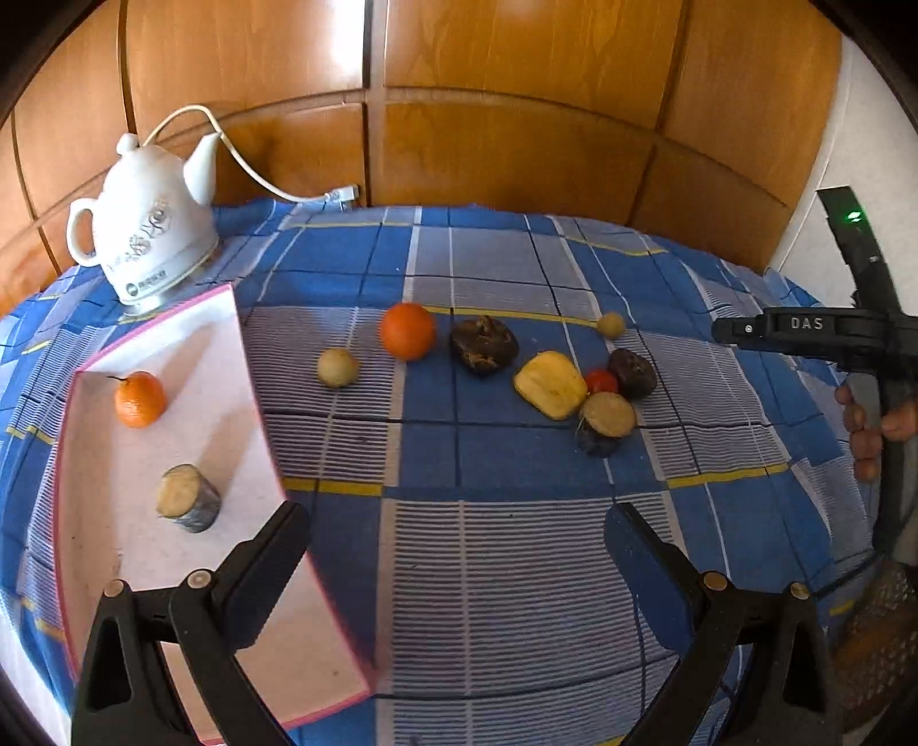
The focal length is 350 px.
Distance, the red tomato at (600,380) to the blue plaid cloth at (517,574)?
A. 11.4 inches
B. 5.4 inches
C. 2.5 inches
B. 5.4 inches
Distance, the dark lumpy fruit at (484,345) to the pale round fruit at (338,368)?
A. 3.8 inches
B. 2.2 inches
A. 3.8 inches
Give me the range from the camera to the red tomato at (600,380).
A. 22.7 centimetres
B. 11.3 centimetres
A. 22.7 centimetres
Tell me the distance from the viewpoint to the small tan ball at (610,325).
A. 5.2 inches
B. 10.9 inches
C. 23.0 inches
B. 10.9 inches
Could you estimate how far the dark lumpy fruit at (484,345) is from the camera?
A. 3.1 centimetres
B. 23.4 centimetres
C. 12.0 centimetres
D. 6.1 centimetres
B. 23.4 centimetres
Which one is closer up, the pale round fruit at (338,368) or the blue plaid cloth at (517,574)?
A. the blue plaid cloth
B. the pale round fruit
A. the blue plaid cloth
